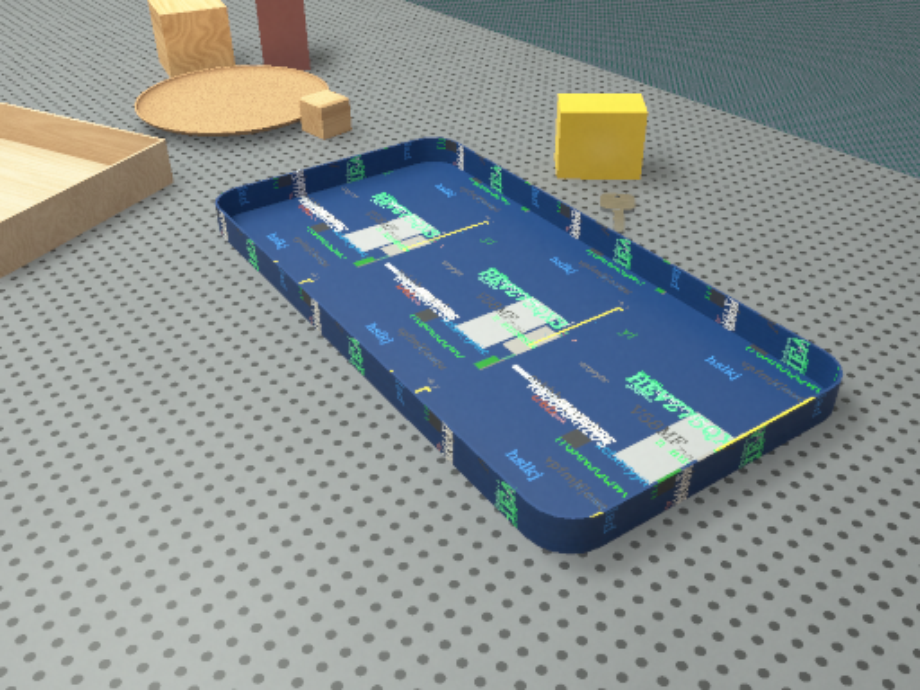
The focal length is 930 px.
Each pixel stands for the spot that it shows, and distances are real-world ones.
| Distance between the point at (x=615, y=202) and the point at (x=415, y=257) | 0.15 m |
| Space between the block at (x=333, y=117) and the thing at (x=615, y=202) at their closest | 0.23 m |
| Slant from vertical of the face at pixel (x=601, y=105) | 88° |
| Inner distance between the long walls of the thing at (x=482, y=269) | 0.18 m |
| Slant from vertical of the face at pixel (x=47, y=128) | 0° |
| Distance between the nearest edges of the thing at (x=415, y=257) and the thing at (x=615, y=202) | 0.02 m |
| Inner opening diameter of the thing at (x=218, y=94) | 0.16 m |
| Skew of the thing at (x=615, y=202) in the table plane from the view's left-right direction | 82° |
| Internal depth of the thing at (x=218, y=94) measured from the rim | 0.01 m |
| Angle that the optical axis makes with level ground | 35° |
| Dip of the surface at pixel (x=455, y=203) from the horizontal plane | 0° |
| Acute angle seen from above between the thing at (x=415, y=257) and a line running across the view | 56° |
